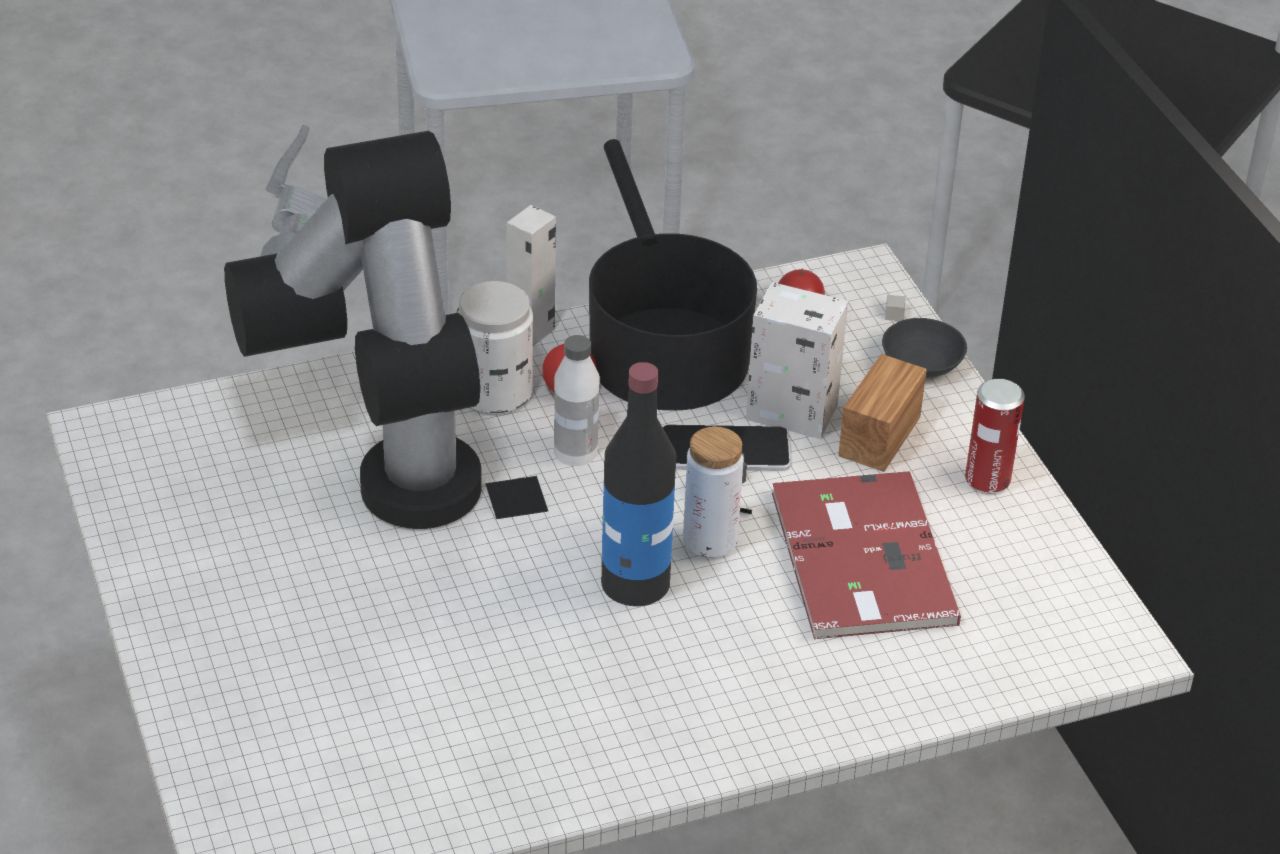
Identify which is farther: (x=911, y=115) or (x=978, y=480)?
(x=911, y=115)

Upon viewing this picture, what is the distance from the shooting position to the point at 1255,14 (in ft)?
16.779

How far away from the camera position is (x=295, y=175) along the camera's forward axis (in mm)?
4621

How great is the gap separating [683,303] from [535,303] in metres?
0.201

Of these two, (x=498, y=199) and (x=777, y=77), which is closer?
(x=498, y=199)

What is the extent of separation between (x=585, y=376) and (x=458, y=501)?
200 millimetres

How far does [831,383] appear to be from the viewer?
10.070 ft

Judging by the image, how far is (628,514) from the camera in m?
2.790

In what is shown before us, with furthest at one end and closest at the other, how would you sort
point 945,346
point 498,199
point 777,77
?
point 777,77, point 498,199, point 945,346

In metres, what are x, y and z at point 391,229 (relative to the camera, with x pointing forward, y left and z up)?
(2.821, 0.266, 0.211)

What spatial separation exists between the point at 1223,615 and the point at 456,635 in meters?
0.943

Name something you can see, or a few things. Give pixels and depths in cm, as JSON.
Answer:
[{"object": "jar", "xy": [500, 343], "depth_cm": 303.8}, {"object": "block", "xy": [895, 308], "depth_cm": 325.6}]

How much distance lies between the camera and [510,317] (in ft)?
9.948

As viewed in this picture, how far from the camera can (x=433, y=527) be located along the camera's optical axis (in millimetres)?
2957

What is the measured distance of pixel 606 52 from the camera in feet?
13.470

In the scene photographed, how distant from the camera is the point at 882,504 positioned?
2.990m

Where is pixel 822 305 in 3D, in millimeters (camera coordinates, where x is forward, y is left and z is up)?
(3031, -210, 140)

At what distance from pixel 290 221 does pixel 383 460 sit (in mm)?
290
